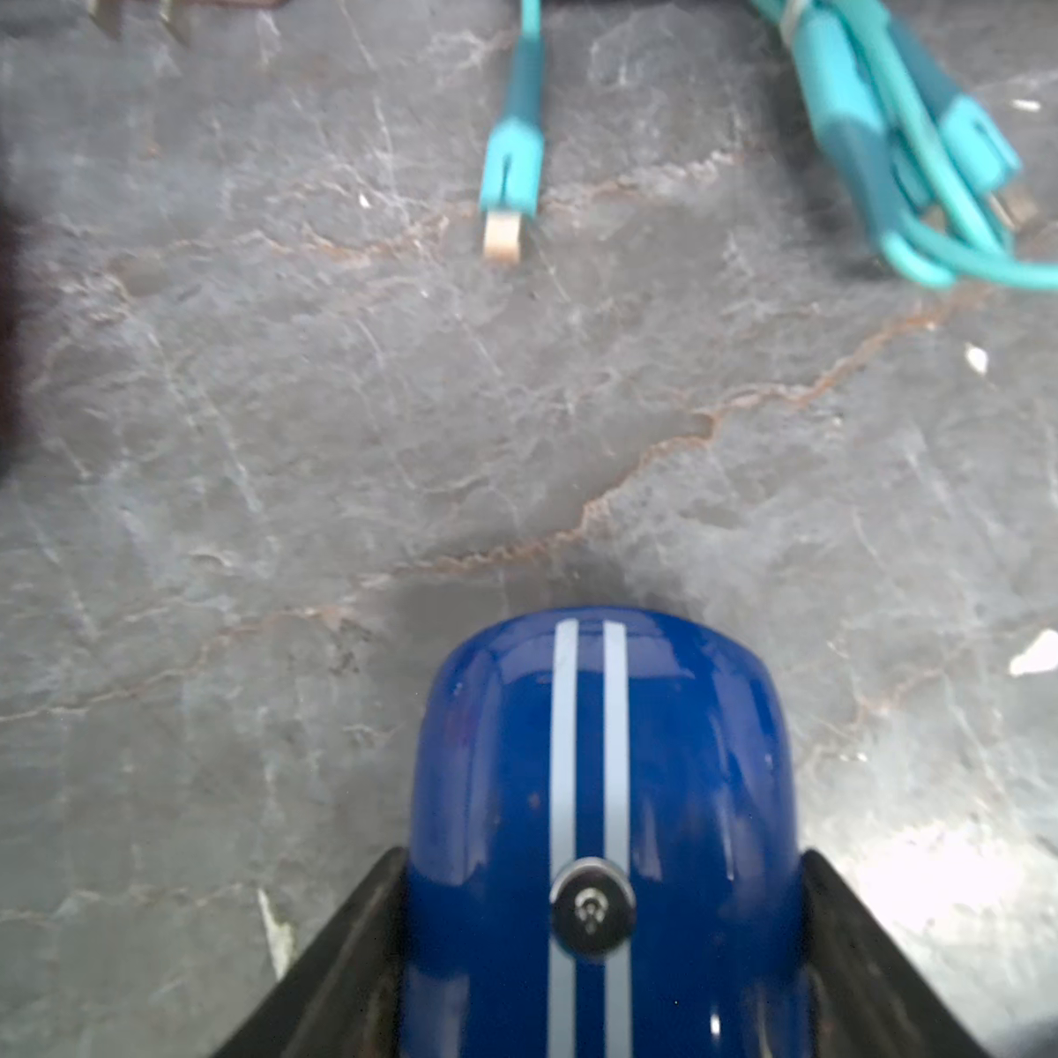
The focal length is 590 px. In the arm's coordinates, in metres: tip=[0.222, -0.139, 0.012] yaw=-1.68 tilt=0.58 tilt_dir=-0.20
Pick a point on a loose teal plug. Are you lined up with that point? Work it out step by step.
Loose teal plug: pixel (510, 175)
Going straight down, the gripper lands at: (604, 870)
Error right in the image ≈ -0.018 m
Error up in the image ≈ 0.118 m
Image right, in the arm's axes = (cos(yaw), sin(yaw)) = (cos(-1.68), sin(-1.68)) = (-0.109, -0.994)
Image up, in the arm's axes = (-sin(yaw), cos(yaw)) = (0.994, -0.109)
Move = error right × image right + error up × image up = -0.018 × (-0.109, -0.994) + 0.118 × (0.994, -0.109) = (0.119, 0.005) m
Target = tip + move = (0.222, -0.139) + (0.119, 0.005) = (0.341, -0.134) m
Distance to move = √(0.119² + 0.005²) = 0.119 m
Lined up (within 0.02 m)? 0.119 ≥ 0.02, so no
